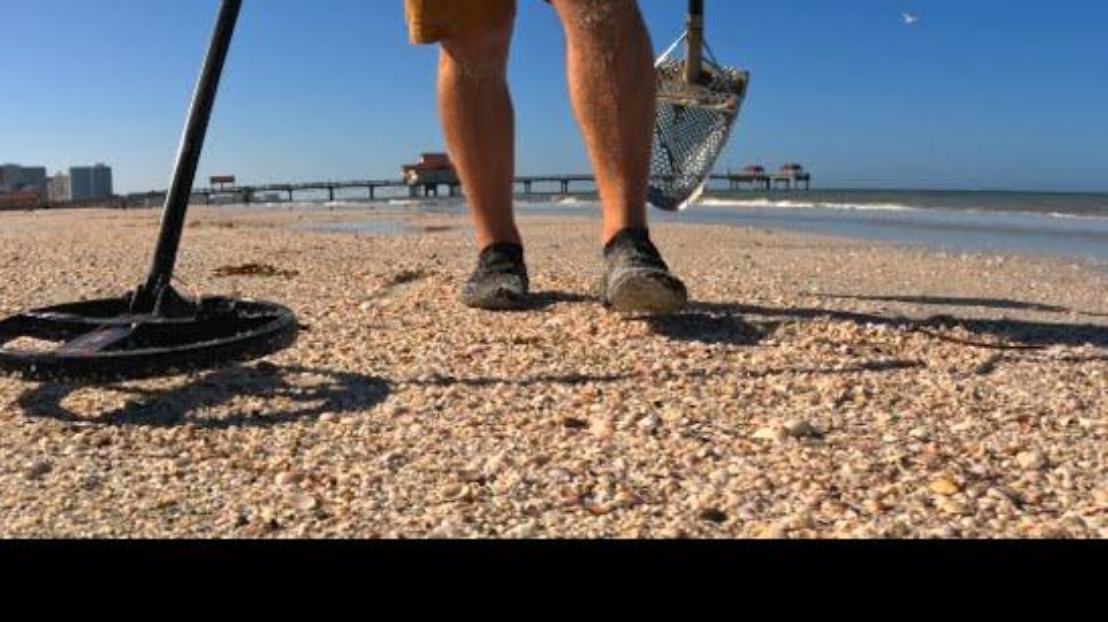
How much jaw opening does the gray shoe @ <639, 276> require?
0.12 m
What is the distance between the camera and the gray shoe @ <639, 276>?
1.29 m
